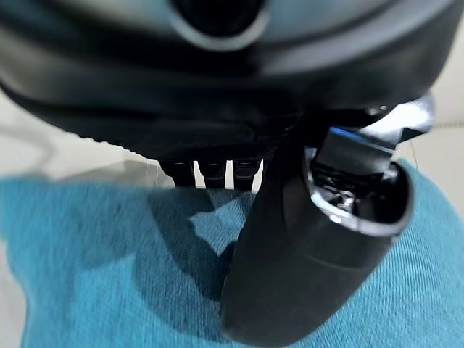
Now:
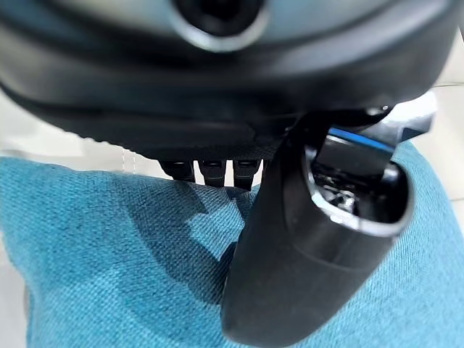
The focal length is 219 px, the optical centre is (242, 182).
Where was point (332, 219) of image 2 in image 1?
on the gripper
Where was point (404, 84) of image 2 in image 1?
on the gripper
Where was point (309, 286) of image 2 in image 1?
on the gripper
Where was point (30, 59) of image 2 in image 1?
on the gripper
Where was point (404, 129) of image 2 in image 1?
on the gripper
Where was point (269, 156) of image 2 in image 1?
on the gripper
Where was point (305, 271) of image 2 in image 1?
on the gripper
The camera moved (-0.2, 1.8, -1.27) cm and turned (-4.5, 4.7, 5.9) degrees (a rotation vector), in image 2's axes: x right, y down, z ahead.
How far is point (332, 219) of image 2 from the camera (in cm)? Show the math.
Same point in image 1: it moves with the camera, so can't triangulate
Depth by eye ~ 5.1 cm
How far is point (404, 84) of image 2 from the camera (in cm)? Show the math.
Same point in image 1: it moves with the camera, so can't triangulate
Depth by eye ~ 4.8 cm
